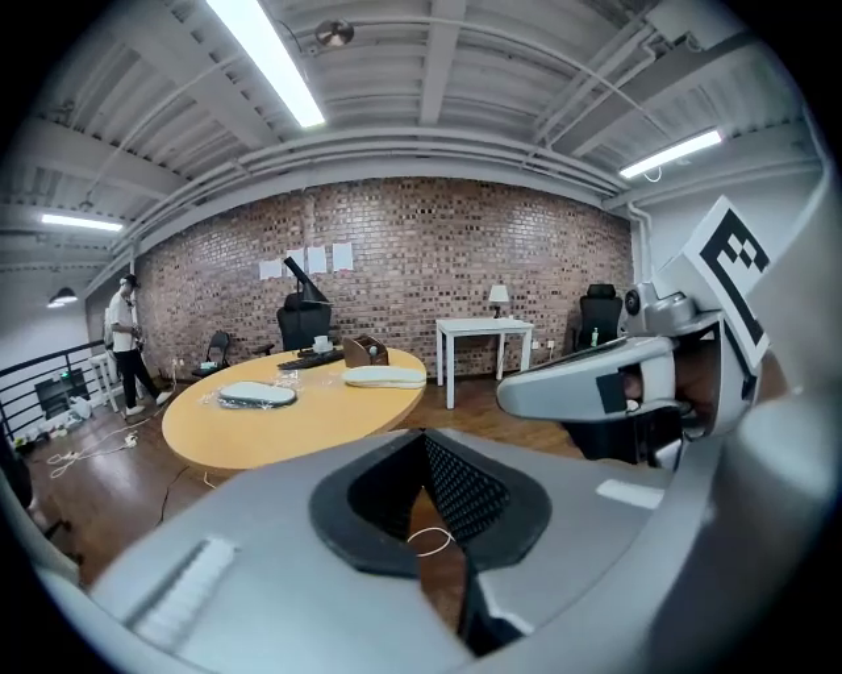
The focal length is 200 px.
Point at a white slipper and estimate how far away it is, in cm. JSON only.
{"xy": [384, 378], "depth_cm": 60.7}
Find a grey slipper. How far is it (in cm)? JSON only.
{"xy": [259, 394], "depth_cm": 46.9}
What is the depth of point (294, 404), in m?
0.484
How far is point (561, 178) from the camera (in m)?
1.816
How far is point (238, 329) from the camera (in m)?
1.989
